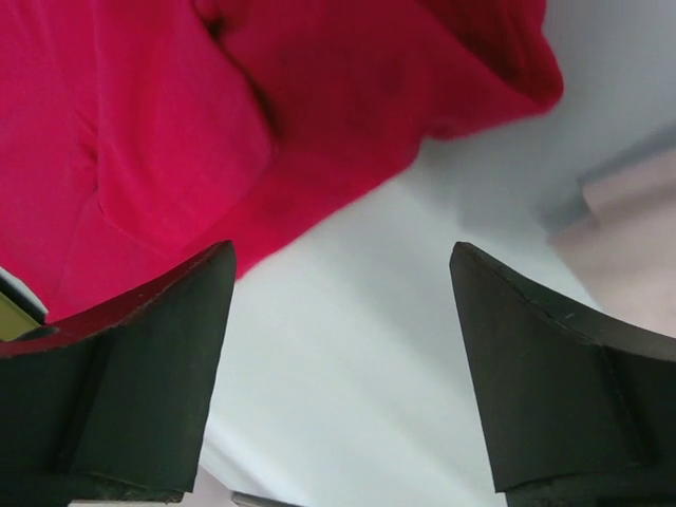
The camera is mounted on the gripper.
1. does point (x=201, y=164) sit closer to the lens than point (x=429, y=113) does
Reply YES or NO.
NO.
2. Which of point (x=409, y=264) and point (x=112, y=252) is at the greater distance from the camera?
Point (x=112, y=252).
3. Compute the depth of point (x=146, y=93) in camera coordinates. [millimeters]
Roughly 205 millimetres.
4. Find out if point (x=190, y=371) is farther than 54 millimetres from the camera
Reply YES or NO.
YES.
